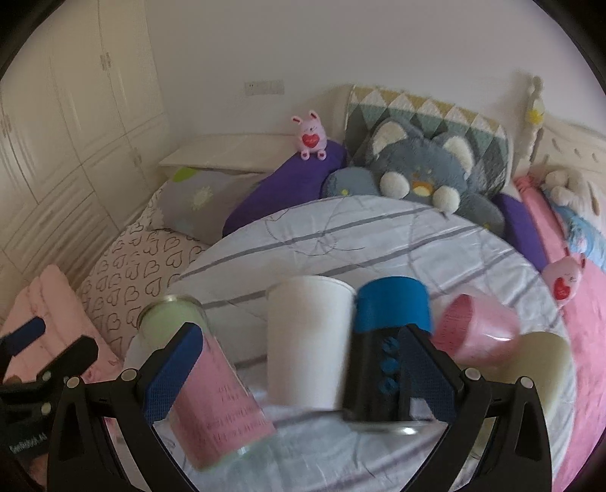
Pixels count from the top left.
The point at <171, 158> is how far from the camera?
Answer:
approx. 119.8 centimeters
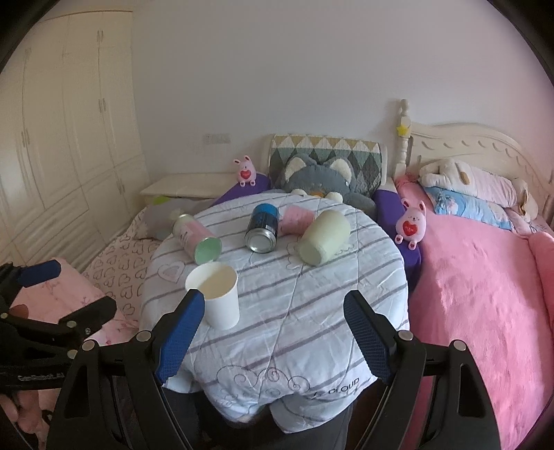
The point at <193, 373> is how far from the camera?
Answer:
approx. 25.4 centimeters
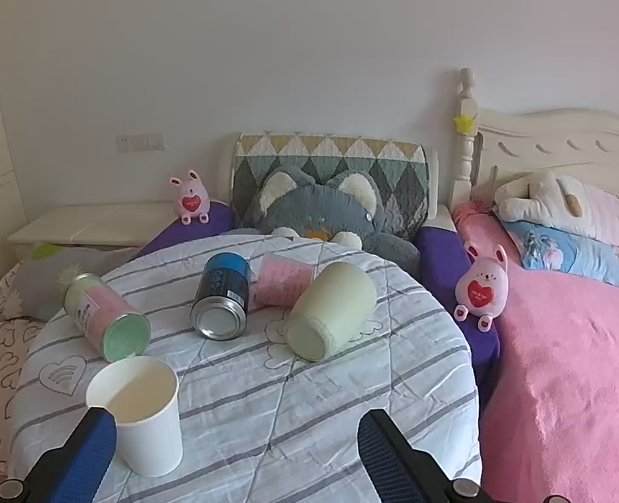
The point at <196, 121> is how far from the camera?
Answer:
approx. 139.0 centimeters
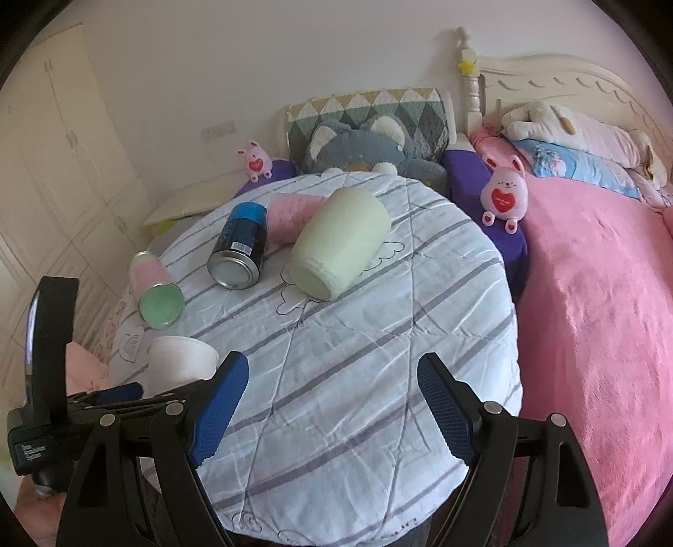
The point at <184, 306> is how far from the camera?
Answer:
approx. 30.1 centimeters
